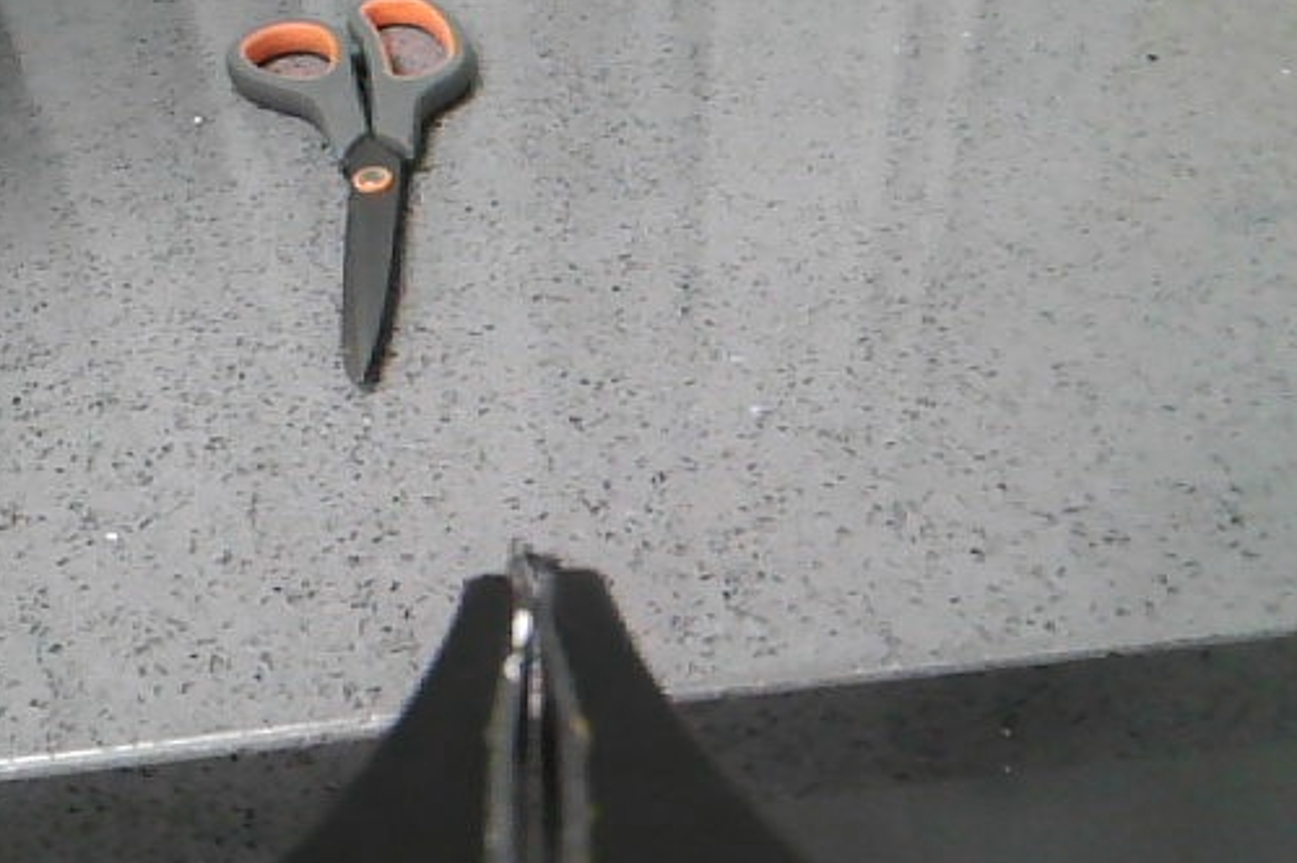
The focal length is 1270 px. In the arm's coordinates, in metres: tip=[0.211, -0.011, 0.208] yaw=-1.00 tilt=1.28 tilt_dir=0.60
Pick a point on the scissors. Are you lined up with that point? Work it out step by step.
Scissors: at (310, 71)
Spot straight below the gripper: below the image
Offset right in the image ≈ -0.082 m
Offset up in the image ≈ 0.324 m
Image right, in the arm's axes = (cos(yaw), sin(yaw)) = (cos(-1.00), sin(-1.00)) = (0.540, -0.841)
Image up, in the arm's axes = (-sin(yaw), cos(yaw)) = (0.841, 0.540)
Move = offset right * image right + offset up * image up = -0.082 * (0.540, -0.841) + 0.324 * (0.841, 0.540) = (0.228, 0.244) m
New position = tip + move = (0.211, -0.011) + (0.228, 0.244) = (0.439, 0.233) m
Length of the move = sqrt(0.228^2 + 0.244^2) = 0.334 m
Lined up (within 0.02 m)? 0.334 >= 0.02, so no
